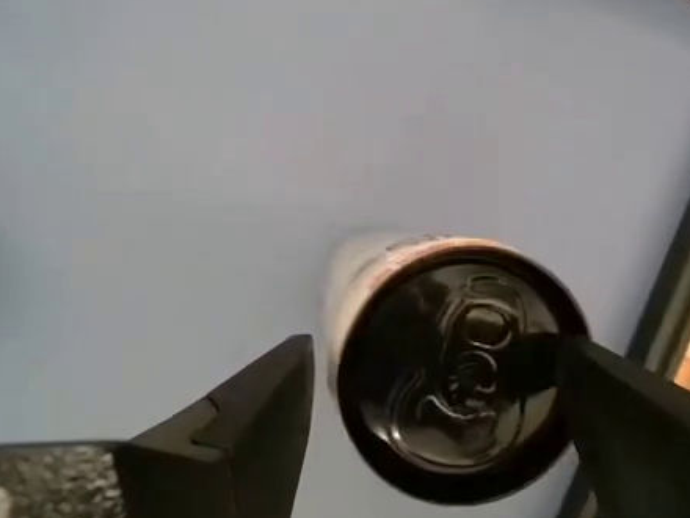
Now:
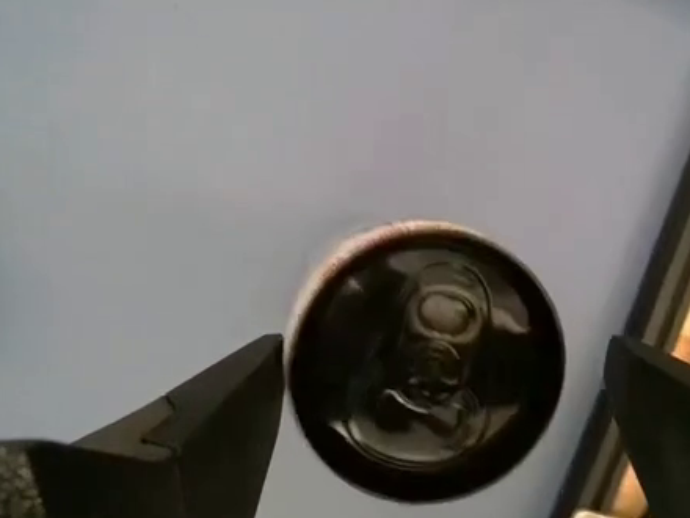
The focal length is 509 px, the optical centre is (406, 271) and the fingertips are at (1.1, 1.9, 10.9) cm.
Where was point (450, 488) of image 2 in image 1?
[481, 492]
